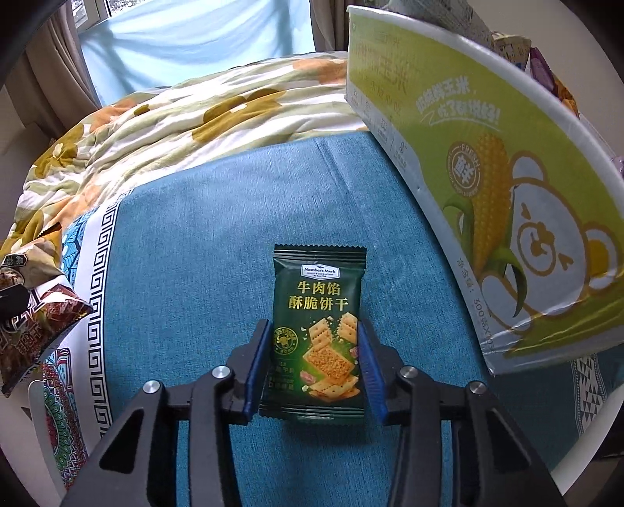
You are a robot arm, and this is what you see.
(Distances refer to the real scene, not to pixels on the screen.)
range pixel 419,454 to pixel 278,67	92.1 cm
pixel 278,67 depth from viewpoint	59.9 cm
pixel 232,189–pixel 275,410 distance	16.4 cm
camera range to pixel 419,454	3.8 cm
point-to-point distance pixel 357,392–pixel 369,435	4.0 cm
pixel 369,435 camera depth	10.7 cm
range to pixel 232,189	18.2 cm
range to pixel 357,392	9.9 cm
